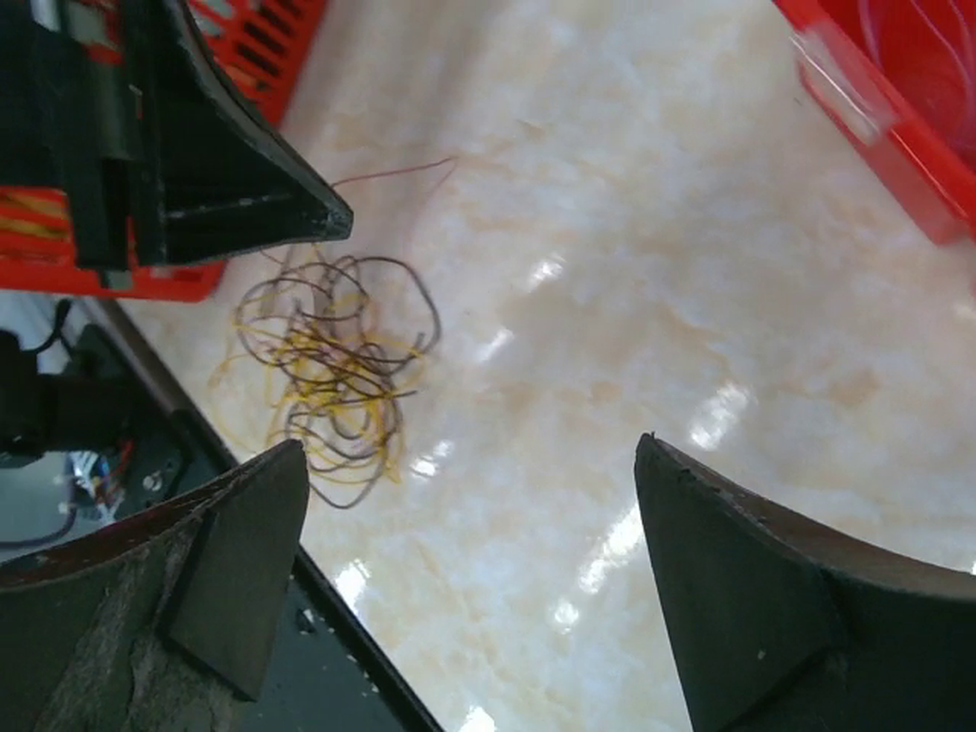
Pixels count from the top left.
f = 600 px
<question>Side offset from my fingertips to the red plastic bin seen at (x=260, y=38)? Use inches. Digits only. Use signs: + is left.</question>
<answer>6.1</answer>
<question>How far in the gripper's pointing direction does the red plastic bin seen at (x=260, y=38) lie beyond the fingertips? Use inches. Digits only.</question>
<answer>14.2</answer>
